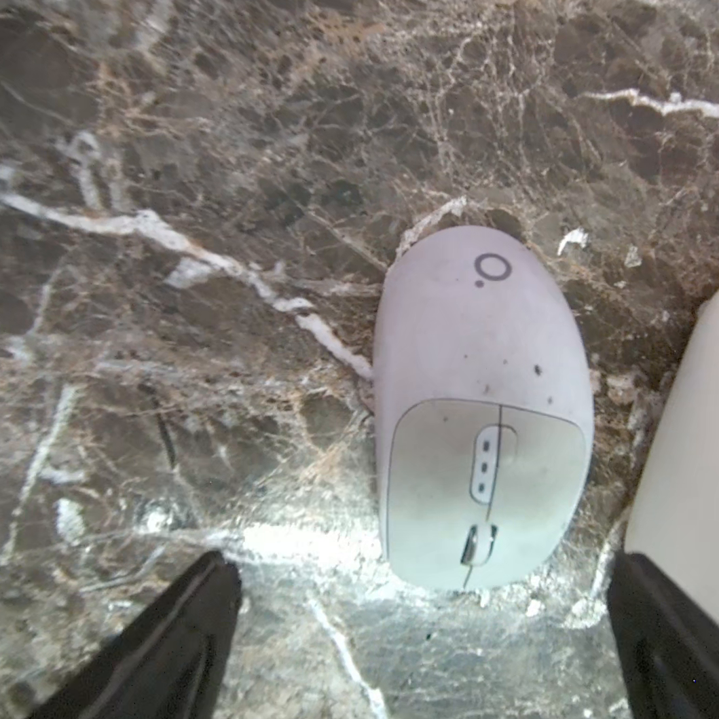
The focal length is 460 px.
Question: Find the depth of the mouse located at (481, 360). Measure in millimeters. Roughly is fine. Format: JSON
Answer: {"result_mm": 121}

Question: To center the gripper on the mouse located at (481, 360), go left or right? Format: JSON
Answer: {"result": "right"}

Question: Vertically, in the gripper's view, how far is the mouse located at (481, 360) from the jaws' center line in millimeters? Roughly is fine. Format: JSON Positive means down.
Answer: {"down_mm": -24}

